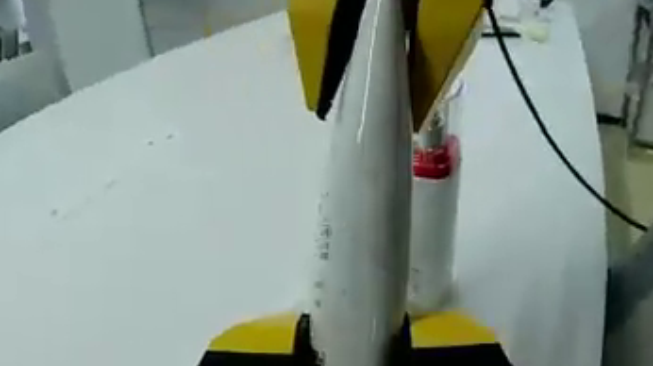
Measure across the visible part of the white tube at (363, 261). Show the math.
Real span ≈ 2.1 cm
Edge pixels: (320, 259), (406, 264)
Span in the image = sqrt((406 - 320)^2 + (264 - 259)^2) = 86 px
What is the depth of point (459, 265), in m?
0.307
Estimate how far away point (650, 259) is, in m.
0.227
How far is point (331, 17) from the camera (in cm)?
12.4
